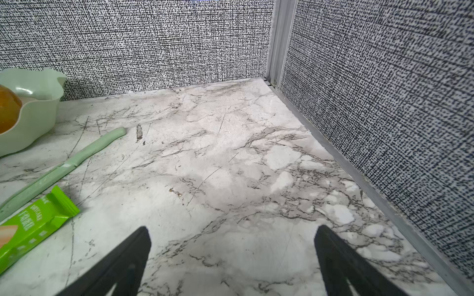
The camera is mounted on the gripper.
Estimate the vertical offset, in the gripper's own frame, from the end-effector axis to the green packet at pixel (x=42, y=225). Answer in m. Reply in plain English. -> The up/down offset of the green packet at pixel (x=42, y=225) from the tool axis, in gripper coordinates, is 0.053 meters down.
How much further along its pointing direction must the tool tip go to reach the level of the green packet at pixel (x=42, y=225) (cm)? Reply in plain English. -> The approach-axis offset between the TCP and the green packet at pixel (x=42, y=225) is 4.8 centimeters.
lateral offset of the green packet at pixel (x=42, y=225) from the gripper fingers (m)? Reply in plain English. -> The lateral shift required before the jaws line up with the green packet at pixel (x=42, y=225) is 0.187 meters left.
